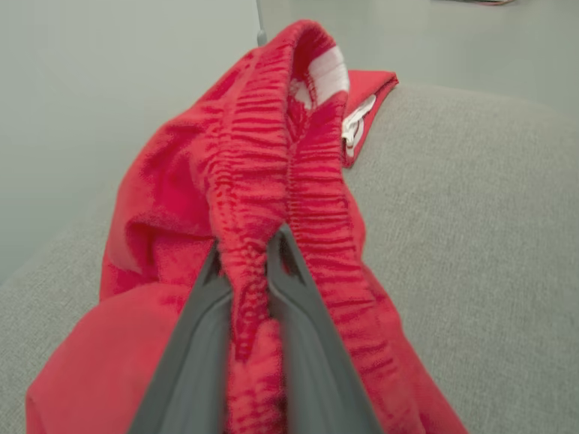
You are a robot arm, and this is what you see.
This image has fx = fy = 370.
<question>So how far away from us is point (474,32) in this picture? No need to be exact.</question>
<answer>It's 66 in away.</answer>
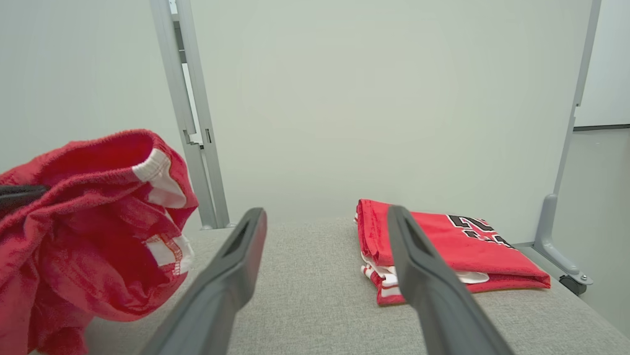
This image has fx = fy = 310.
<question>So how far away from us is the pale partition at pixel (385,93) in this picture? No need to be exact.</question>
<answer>It's 30 in away.</answer>
